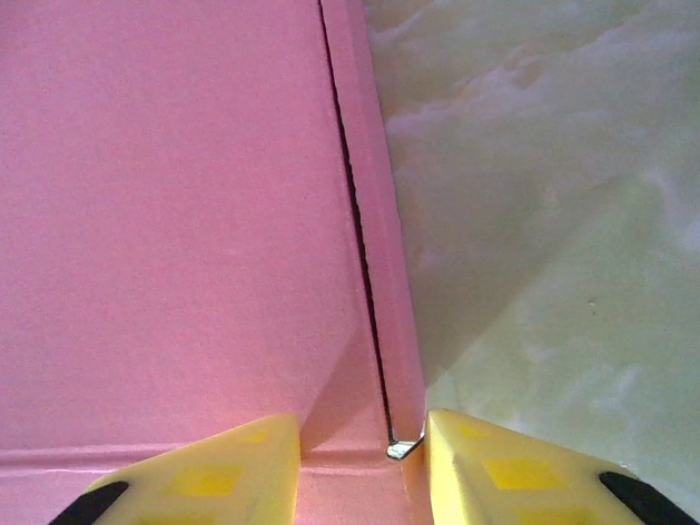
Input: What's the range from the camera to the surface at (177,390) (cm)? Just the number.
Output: 13.2
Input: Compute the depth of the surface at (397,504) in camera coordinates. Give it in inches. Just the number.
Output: 4.3
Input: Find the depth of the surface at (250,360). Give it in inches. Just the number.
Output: 4.9
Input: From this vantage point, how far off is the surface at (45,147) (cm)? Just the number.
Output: 14.4
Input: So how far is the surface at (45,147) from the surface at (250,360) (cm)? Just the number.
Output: 10.1
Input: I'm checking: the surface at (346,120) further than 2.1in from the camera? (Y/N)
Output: Y
